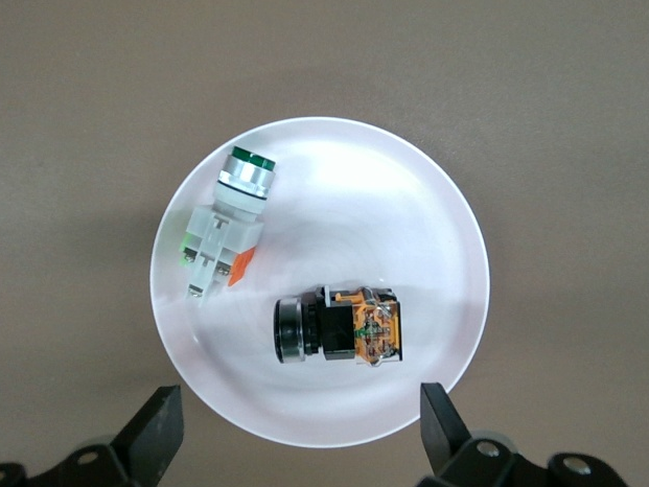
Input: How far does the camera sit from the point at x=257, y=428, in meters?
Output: 0.235
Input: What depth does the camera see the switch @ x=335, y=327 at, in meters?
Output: 0.211
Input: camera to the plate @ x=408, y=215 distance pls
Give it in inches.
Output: 8.8
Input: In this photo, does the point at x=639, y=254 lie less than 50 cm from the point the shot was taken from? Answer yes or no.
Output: yes
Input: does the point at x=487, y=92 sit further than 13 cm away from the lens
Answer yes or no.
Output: yes
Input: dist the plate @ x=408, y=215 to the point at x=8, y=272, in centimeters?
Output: 24.2
